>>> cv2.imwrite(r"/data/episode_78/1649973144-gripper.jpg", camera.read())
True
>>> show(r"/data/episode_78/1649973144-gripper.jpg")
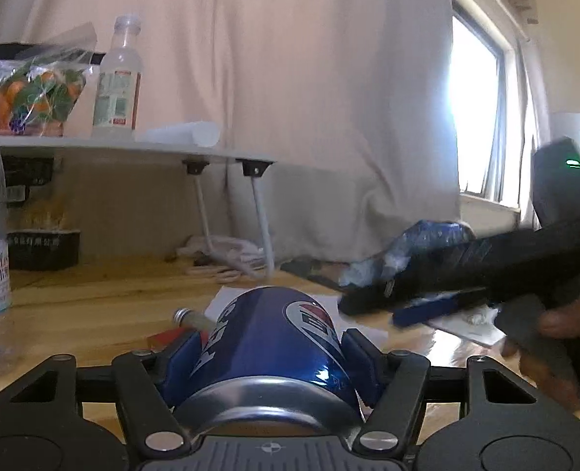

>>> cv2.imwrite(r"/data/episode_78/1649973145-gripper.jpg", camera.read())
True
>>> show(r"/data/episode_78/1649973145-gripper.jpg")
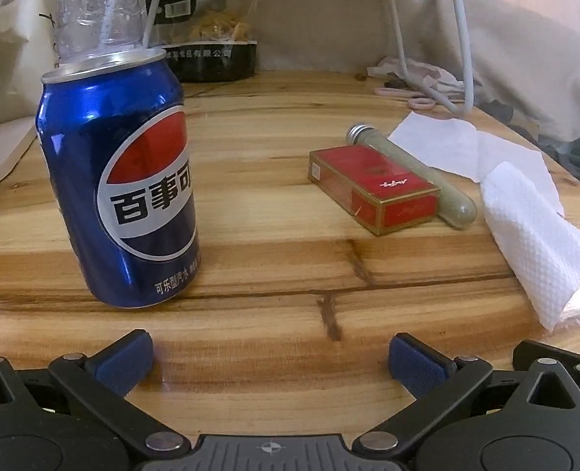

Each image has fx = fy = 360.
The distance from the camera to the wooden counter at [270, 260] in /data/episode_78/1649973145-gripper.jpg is 7.8 inches.
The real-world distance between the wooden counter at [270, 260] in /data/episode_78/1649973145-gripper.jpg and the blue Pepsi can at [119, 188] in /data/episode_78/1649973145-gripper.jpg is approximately 3.8 inches.
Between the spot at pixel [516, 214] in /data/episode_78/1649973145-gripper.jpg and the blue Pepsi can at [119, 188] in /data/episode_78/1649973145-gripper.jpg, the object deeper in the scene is the spot at pixel [516, 214] in /data/episode_78/1649973145-gripper.jpg.
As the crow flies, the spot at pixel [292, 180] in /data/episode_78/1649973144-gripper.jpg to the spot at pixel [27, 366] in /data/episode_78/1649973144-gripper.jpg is 28.3 inches.
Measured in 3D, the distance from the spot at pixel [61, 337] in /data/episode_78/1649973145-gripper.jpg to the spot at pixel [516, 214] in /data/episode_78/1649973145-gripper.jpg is 10.3 inches.
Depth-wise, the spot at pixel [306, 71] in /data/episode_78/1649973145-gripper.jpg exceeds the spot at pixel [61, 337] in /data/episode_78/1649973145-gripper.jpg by 19.1 inches.
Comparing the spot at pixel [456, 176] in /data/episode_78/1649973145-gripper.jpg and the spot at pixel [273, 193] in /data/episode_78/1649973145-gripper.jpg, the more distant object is the spot at pixel [456, 176] in /data/episode_78/1649973145-gripper.jpg.
